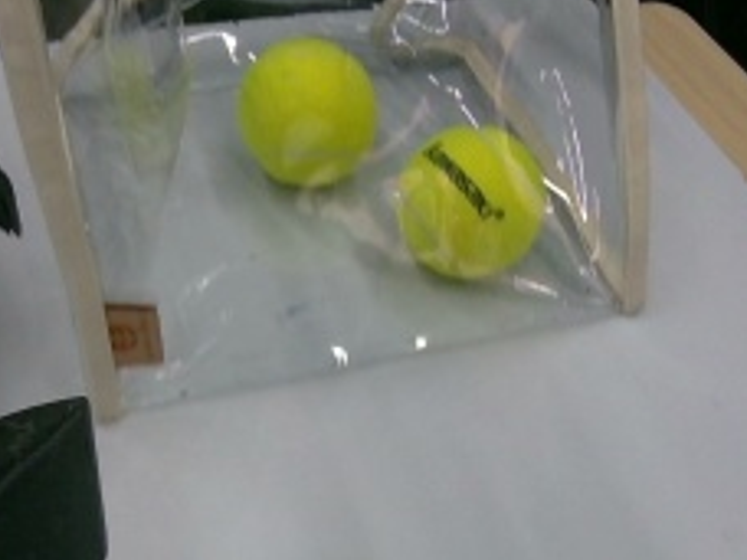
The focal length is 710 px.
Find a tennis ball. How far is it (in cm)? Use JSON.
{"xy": [306, 99], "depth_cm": 33.3}
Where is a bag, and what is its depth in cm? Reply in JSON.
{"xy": [342, 162], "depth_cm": 35.1}
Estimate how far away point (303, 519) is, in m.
0.270
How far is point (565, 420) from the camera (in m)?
0.306
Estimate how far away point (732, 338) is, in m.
0.341
